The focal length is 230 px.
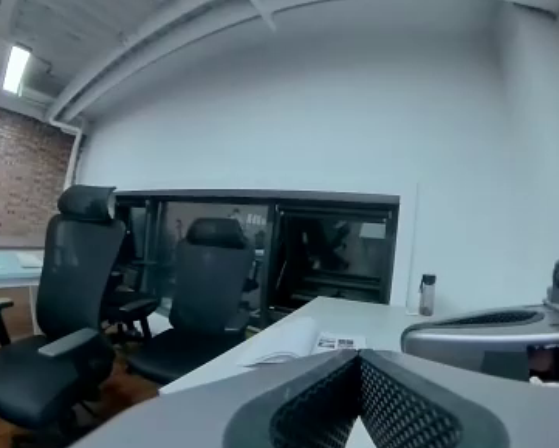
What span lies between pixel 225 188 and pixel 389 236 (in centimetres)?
117.3

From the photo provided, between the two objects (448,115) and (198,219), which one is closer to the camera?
(448,115)

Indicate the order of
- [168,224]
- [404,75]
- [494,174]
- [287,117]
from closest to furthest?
[494,174], [404,75], [287,117], [168,224]

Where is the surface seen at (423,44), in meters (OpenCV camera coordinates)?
(0.851, -1.242, 1.152)

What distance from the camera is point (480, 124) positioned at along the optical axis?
0.938 m

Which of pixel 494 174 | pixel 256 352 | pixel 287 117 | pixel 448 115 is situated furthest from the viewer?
pixel 287 117

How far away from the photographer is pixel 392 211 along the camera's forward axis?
1379 mm

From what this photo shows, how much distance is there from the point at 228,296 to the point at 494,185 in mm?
1627

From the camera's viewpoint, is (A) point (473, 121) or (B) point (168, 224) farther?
(B) point (168, 224)

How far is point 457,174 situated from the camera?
0.983m

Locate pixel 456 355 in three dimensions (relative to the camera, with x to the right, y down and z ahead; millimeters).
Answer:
(87, 70, 86)

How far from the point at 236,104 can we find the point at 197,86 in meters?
0.607

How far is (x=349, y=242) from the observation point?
166.8cm

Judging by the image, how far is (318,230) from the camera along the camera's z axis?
5.911 ft

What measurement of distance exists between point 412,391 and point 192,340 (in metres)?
1.458

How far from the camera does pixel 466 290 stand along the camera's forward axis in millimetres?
893

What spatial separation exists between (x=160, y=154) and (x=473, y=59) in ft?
8.384

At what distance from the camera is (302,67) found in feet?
5.056

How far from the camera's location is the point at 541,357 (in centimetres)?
5.3

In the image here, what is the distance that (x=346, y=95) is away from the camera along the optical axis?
1.354 meters

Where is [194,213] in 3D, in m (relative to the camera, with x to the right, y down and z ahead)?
(-0.813, -0.105, 2.310)

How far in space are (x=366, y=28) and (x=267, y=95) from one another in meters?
0.872

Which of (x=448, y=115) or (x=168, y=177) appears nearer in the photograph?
(x=448, y=115)
